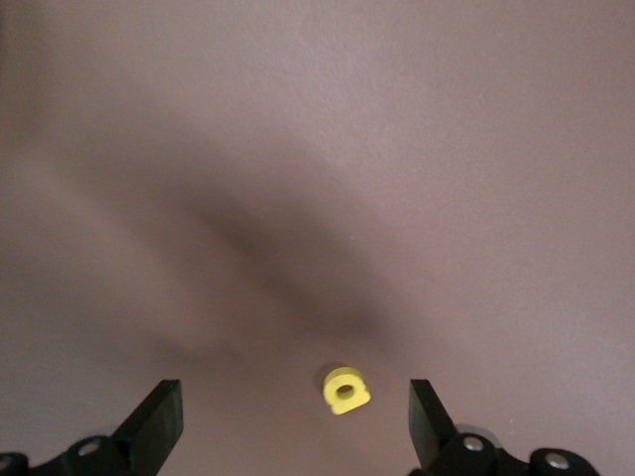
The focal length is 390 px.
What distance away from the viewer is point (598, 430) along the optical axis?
0.841ft

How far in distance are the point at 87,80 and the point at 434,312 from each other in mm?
223

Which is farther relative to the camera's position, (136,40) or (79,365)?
(79,365)

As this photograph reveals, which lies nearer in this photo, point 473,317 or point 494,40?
point 494,40

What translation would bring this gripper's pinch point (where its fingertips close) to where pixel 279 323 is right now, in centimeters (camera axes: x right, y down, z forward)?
(-1.4, -1.5, 6.0)

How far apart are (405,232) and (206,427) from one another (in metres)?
0.17

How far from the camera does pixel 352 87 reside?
19.5 cm

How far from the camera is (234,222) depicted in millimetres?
209

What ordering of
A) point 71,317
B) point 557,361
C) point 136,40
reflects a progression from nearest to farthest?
1. point 136,40
2. point 71,317
3. point 557,361

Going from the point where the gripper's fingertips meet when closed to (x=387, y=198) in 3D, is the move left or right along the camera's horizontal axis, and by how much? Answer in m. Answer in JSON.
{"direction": "right", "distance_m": 0.047}

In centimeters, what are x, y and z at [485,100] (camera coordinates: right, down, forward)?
(8.7, -7.4, 20.0)

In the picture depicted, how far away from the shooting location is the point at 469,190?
212 mm

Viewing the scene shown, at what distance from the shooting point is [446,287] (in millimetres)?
225

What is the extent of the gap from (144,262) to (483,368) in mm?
213

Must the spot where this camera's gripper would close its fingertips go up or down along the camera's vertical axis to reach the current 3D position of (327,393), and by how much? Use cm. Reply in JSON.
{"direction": "down", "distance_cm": 2.8}

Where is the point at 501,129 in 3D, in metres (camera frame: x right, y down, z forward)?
(0.097, -0.060, 0.204)

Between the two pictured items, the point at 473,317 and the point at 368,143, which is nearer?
the point at 368,143

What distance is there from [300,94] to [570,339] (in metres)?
0.22

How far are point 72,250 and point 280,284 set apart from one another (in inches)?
4.50

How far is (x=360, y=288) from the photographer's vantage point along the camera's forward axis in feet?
0.73

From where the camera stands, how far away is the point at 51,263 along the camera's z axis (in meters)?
0.21

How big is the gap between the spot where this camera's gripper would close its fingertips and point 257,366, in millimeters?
73

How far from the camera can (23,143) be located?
0.19m

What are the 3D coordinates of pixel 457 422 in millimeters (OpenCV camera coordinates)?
(90, 118, 249)

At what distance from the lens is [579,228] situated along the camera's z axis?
0.22m

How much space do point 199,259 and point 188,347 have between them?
0.181 ft

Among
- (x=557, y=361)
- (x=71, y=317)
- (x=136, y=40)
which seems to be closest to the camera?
(x=136, y=40)
